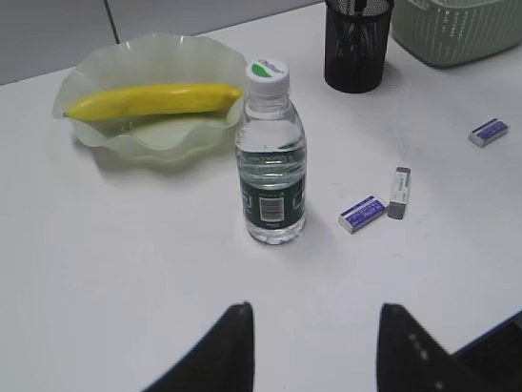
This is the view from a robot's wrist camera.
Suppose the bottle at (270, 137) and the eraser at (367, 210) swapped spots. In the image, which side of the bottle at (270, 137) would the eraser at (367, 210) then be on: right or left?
left

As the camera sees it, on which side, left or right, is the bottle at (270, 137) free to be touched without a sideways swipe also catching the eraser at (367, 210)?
left

